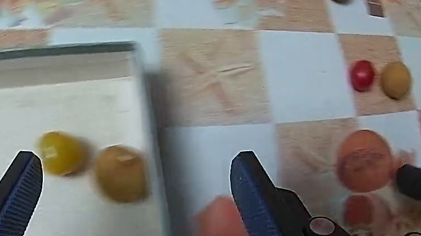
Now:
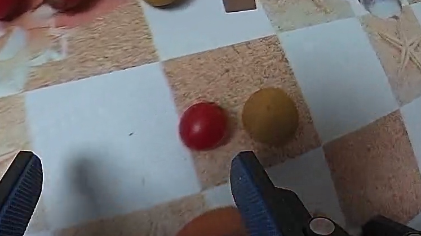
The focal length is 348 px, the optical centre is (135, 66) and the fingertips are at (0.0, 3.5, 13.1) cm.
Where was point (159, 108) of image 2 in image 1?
[335, 60]
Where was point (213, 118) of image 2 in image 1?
[370, 72]
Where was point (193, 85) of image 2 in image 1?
[353, 52]
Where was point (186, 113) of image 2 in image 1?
[353, 66]
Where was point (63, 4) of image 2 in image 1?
out of view
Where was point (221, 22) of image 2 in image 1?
[366, 20]
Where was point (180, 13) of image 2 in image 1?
[345, 8]
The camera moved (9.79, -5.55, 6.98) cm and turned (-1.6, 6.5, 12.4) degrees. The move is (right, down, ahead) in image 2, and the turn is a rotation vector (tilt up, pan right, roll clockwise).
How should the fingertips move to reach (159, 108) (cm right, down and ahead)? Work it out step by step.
Same point in image 1: (335, 60)
Lens distortion: too large to triangulate
Depth by eye ≈ 15.5 cm
Right of the camera = (x - centre x) * depth / focal length = (159 - 135) * 15.5 / 348 = 1.1 cm
Down from the camera = (y - centre y) * depth / focal length = (108 - 66) * 15.5 / 348 = 1.9 cm
From the fingertips = (right, down, depth) - fingertips = (1.1, 1.9, 15.5) - (0.0, 3.5, 13.1) = (1.1, -1.6, 2.4) cm
Between the fingers? no
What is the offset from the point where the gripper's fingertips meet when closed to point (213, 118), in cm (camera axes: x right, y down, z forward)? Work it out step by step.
Same point in image 1: (370, 72)
Lens distortion: too large to triangulate
Depth by eye ≈ 13.8 cm
Right of the camera = (x - centre x) * depth / focal length = (213 - 135) * 13.8 / 348 = 3.1 cm
Down from the camera = (y - centre y) * depth / focal length = (118 - 66) * 13.8 / 348 = 2.1 cm
From the fingertips = (right, down, depth) - fingertips = (3.1, 2.1, 13.8) - (0.0, 3.5, 13.1) = (3.1, -1.4, 0.7) cm
Between the fingers? maybe
